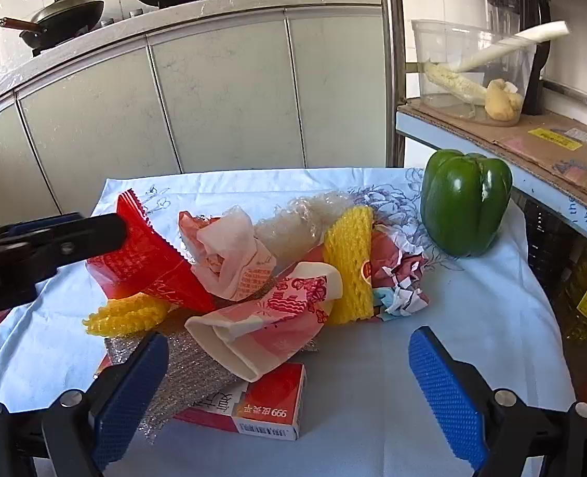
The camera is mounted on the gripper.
Estimate how far pixel 499,402 lies from pixel 59,344 in the physical scene. Answer in cm. Digits only.
=> 31.1
Distance of pixel 171,211 relative to pixel 318,277, in cm? Digits only.
=> 25.4
Give the depth of pixel 499,402 relative to the camera. Answer in cm. Digits only.
=> 6.3
State how much farther from the camera pixel 173,110 is than pixel 119,398. Answer in cm. Digits only.
=> 71.5
